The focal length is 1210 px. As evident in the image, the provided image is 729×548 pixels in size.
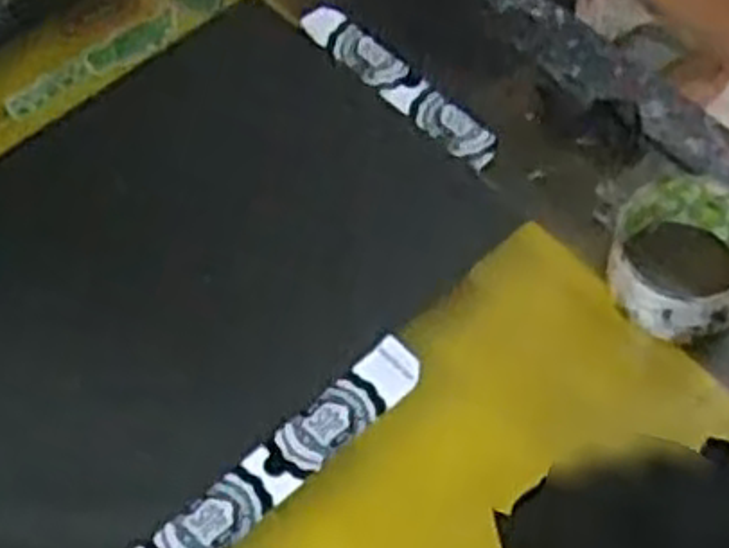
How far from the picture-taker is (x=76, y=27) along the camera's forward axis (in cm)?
81.9

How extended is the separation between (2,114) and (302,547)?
0.346m

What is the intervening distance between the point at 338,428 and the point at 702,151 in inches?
10.89

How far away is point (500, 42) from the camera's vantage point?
2.471 ft

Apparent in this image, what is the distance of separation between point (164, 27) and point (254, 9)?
0.100 meters

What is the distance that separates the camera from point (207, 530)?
610 millimetres

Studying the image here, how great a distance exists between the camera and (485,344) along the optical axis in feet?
2.260

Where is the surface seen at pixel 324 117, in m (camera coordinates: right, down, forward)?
(-0.024, -0.094, 0.733)

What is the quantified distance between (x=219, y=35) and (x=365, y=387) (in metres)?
0.244

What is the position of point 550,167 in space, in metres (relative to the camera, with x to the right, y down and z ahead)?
(0.113, -0.064, 0.723)

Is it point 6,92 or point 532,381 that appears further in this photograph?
point 6,92

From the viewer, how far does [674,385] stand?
0.683 meters

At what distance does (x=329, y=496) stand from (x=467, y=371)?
0.341 feet

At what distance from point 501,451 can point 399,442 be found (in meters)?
0.057

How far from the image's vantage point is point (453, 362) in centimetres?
68.7

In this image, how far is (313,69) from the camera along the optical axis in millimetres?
746

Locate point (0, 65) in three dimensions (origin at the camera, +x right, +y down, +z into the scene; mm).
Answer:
(-231, -133, 800)

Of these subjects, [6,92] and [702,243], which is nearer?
[702,243]

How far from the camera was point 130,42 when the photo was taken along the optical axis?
2.724 ft

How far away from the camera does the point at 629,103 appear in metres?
0.730
